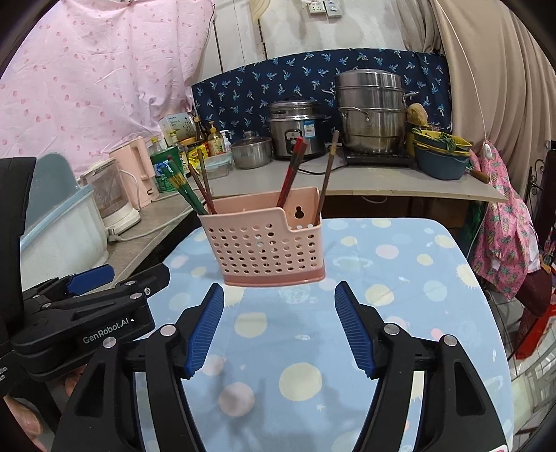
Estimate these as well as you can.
Which lies at a shorter distance from the camera: point (412, 236) or point (276, 252)? -> That's point (276, 252).
Can you tell me which is farther away, point (326, 265) or point (433, 346)? -> Point (326, 265) is deeper.
Is point (232, 65) nearer the camera than point (315, 101), or is it the reverse? -> I'd say point (315, 101).
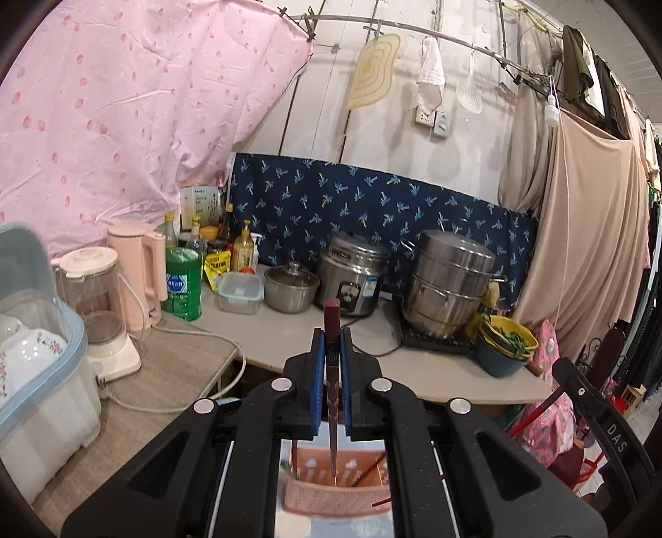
Which lies at a shorter distance from the camera: point (253, 103) or point (145, 343)? -> That's point (145, 343).
Can you tell me which is farther away, point (126, 194) or point (432, 96)? -> Point (432, 96) is deeper.
Is point (437, 102) nearer the camera than point (342, 171), or is it the reverse? -> I'd say point (437, 102).
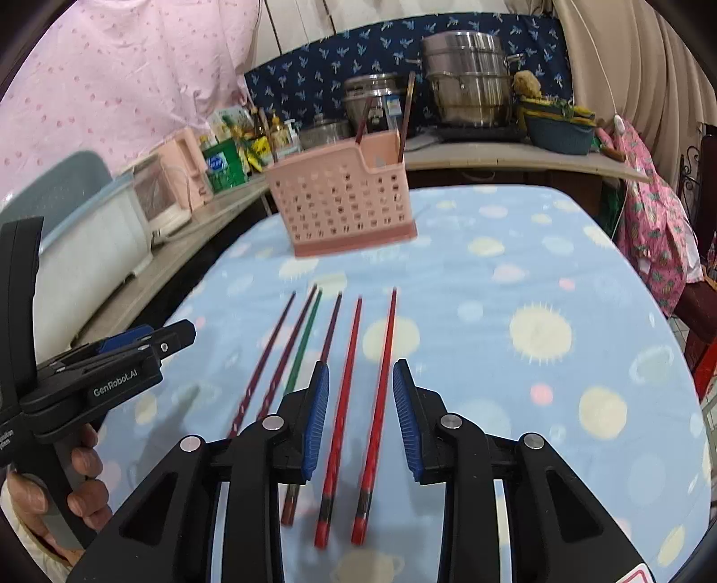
Which lies at a shorter distance from the camera: point (359, 540) or point (592, 350)? -> That's point (359, 540).
Can you tell me which is farther away, point (292, 126) or point (589, 327)? -> Point (292, 126) is deeper.
Is point (512, 261) nearer the camera than point (350, 385), or is it the reverse? -> I'd say point (350, 385).
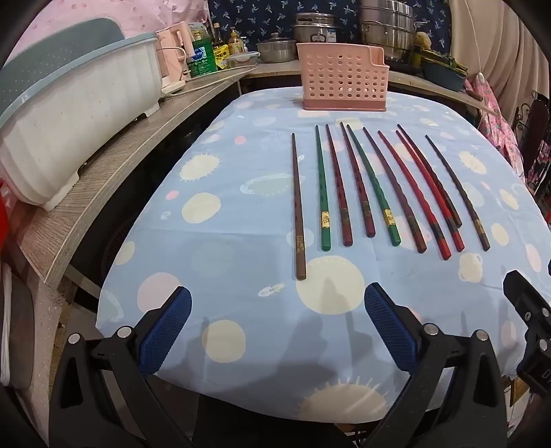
Which lies at a shorter distance from the camera: point (118, 110) or point (178, 76)? -> That's point (118, 110).
Can you tell me which is farther away, point (442, 142) or point (156, 110)? -> Point (156, 110) is deeper.
Is point (309, 144) nearer the camera than point (209, 243), or is it the reverse? -> I'd say point (209, 243).
